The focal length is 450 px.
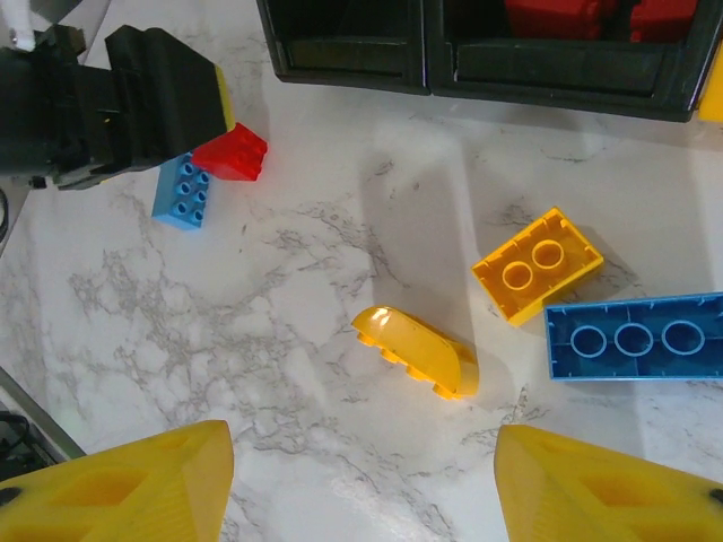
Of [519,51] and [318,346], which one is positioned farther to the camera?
[318,346]

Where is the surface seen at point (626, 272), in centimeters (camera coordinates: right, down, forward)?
(11.9, -0.1, 19.9)

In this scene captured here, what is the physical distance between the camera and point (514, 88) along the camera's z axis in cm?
21.2

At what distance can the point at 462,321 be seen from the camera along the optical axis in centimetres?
23.1

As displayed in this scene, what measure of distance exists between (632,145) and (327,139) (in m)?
0.184

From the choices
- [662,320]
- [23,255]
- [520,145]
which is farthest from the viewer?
[23,255]

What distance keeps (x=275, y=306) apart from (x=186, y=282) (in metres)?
0.093

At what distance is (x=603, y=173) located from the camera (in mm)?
214

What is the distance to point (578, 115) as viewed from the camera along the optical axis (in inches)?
8.90

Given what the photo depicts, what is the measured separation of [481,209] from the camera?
24.0cm

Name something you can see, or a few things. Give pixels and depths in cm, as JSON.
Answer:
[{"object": "long blue brick", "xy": [633, 337], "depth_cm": 17.6}, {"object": "upturned yellow brick", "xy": [537, 265], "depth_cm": 19.9}]

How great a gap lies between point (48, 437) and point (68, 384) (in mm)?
48

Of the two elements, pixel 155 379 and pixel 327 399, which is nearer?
pixel 327 399

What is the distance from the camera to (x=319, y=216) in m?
0.294

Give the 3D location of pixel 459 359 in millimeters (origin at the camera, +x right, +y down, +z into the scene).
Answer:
(43, 38, 197)

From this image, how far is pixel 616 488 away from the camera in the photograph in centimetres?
7.1

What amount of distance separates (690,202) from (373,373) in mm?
172

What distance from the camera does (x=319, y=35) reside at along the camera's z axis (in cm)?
29.8
